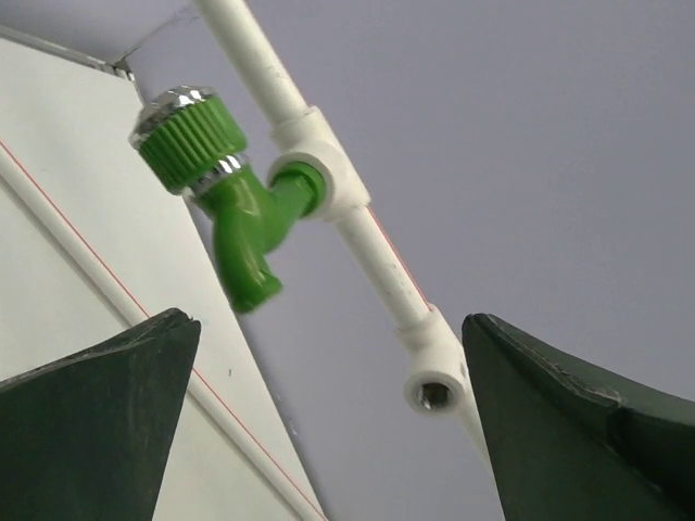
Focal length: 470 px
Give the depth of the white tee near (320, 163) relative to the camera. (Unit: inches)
Approximately 9.1 inches.
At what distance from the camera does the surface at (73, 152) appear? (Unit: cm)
The camera is 61.2 centimetres from the surface at (73, 152).
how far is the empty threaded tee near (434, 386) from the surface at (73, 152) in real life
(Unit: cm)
Estimated: 57.4 centimetres.
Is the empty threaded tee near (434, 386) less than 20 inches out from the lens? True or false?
true
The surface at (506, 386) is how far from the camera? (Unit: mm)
About 114 millimetres from the camera.
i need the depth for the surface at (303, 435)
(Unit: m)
Looks like 0.773 metres.
